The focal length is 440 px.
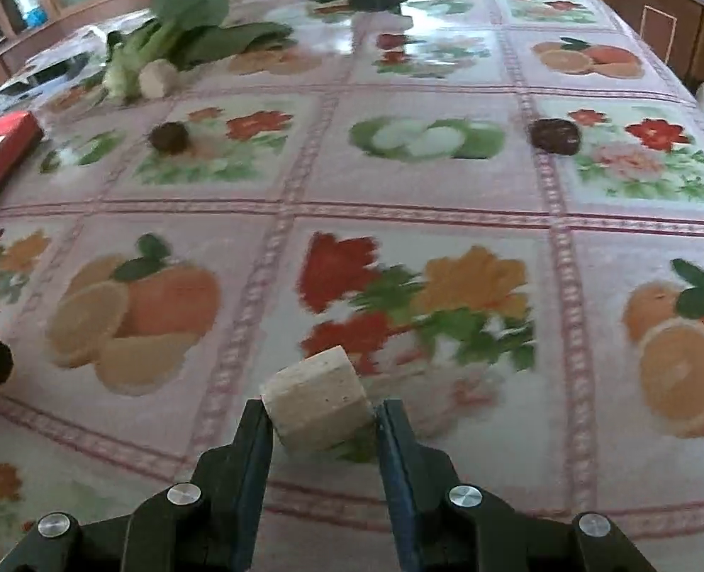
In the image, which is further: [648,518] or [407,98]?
[407,98]

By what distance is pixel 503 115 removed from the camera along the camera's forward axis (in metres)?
0.230

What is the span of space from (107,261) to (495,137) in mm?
211

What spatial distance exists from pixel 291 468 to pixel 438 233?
10.9cm

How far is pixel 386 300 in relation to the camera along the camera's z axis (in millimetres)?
162

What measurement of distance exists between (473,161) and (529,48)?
0.165 m

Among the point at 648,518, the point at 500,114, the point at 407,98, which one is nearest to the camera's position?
the point at 648,518

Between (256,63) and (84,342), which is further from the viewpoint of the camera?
(256,63)

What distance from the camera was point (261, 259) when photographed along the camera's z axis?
0.591 ft

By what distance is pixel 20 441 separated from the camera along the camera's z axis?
13.3 cm

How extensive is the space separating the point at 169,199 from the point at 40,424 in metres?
0.130

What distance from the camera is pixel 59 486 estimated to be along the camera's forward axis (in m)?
0.122

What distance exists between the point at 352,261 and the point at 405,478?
103mm

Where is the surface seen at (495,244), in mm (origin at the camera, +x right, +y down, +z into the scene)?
(59, -17, 171)

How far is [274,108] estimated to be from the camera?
0.853 feet

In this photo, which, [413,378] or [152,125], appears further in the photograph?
[152,125]

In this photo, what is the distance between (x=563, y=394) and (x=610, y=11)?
1.412 feet

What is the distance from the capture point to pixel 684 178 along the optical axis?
174mm

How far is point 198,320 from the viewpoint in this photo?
0.164 m

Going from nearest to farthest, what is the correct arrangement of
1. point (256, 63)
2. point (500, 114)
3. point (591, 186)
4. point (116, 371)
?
point (116, 371) < point (591, 186) < point (500, 114) < point (256, 63)

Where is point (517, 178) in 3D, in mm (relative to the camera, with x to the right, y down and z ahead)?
(80, -52, 195)

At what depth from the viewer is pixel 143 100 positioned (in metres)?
0.299

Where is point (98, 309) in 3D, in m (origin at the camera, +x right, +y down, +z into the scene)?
(-0.113, 0.010, 0.172)
